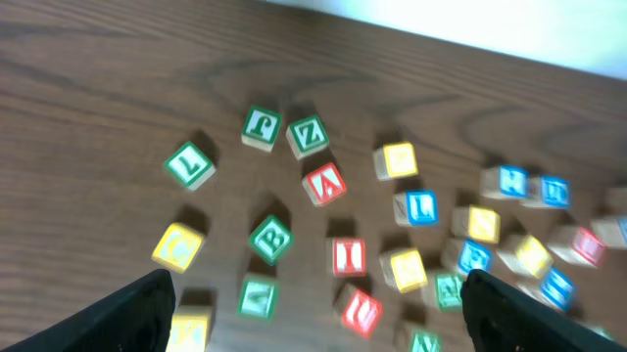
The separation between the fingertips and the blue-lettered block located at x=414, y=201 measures 232 mm.
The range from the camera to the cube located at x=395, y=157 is 308 mm.
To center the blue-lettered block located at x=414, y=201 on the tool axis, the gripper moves 95 mm right and 85 mm down.
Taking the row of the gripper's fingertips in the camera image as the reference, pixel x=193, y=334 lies below it.
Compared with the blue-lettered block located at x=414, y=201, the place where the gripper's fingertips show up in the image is lower.
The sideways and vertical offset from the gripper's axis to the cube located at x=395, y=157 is 77 mm right and 48 mm down.
